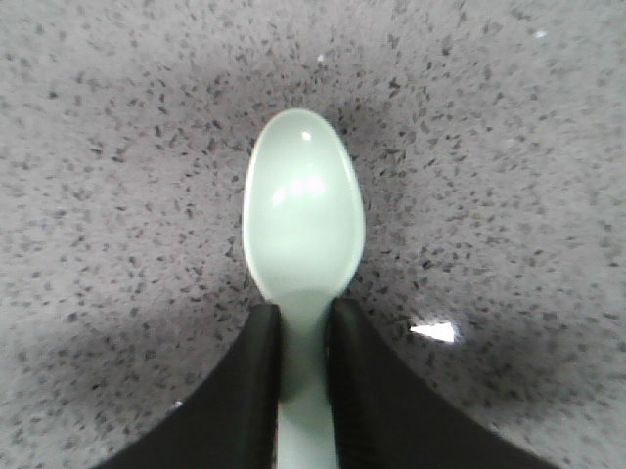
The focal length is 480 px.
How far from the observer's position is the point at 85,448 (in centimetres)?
13.4

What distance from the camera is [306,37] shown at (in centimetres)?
13.9

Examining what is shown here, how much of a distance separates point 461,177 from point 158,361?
0.325 feet

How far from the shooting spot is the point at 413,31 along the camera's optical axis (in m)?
0.14

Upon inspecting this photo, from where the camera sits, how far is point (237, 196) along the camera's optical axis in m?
0.14

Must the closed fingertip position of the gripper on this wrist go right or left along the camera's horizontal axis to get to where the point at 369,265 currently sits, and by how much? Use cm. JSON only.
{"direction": "right", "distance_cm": 1.9}

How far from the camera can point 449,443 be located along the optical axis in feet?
0.21

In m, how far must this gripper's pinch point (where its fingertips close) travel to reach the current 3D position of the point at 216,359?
0.03

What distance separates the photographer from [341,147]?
12.9cm

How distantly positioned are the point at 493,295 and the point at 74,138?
12.6 cm

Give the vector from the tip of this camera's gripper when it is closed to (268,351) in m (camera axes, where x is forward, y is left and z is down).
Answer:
(-0.029, 0.006, -0.004)

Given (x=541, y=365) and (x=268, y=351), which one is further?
(x=541, y=365)

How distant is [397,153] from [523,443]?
87 millimetres

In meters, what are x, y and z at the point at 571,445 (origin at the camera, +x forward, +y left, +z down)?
(0.132, -0.074, 0.063)

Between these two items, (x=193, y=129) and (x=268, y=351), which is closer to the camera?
(x=268, y=351)

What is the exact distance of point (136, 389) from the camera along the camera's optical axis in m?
0.14

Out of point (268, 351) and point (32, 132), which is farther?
point (32, 132)

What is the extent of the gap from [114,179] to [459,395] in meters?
0.11

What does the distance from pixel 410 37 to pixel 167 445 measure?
121 mm

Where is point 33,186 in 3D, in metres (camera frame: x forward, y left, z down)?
(0.139, 0.076, -0.008)

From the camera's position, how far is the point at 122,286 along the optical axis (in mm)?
137

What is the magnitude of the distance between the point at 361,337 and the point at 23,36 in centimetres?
12.8

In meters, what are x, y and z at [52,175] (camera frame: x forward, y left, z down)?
(0.139, 0.071, -0.011)

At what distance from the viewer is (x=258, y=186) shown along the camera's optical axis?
13.2 cm

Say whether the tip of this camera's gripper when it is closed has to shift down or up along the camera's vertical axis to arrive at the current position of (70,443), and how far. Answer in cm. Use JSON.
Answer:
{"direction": "down", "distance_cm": 3.4}
